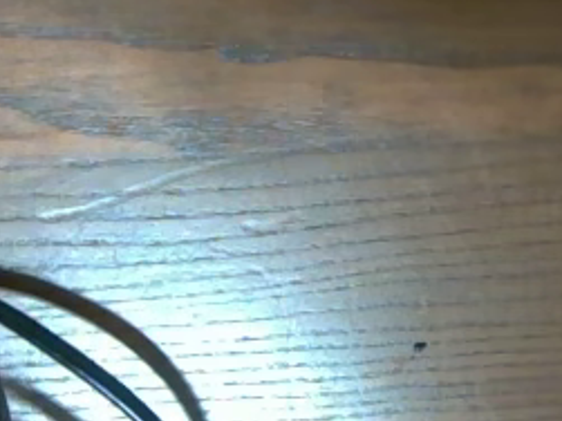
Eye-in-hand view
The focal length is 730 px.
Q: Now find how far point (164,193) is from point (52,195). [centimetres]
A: ~2.5 centimeters
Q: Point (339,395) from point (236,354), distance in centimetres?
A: ~2.7 centimeters
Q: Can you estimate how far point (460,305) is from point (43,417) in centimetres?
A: ~10.4 centimeters
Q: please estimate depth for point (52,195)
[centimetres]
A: ~16.9 centimeters
